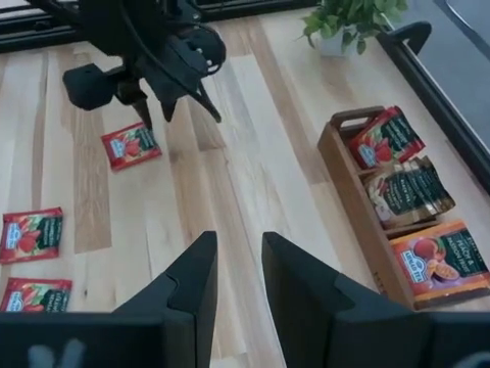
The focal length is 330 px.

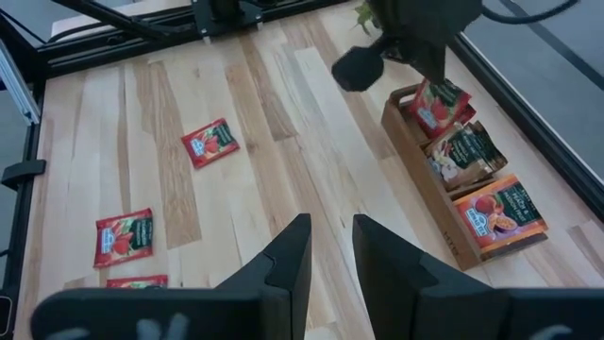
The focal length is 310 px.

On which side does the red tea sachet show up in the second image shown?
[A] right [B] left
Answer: [B]
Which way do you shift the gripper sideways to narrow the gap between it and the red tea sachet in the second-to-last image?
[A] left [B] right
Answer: [A]
